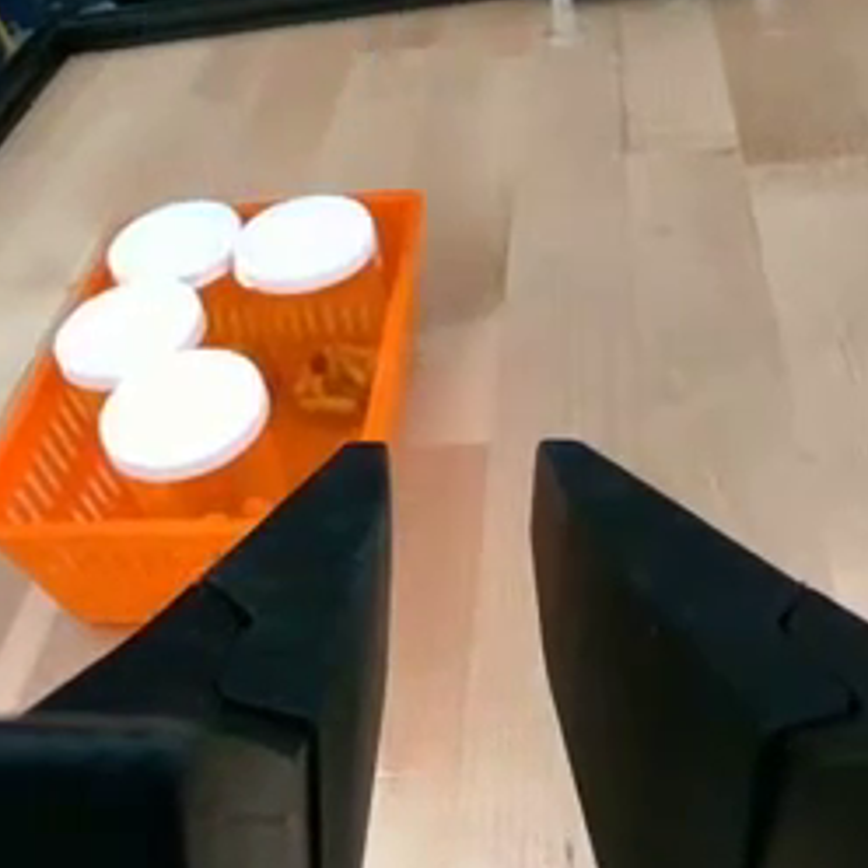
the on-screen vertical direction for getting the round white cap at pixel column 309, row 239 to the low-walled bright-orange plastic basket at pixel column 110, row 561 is down
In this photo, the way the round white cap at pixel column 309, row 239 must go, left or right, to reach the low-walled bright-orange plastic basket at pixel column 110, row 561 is left.
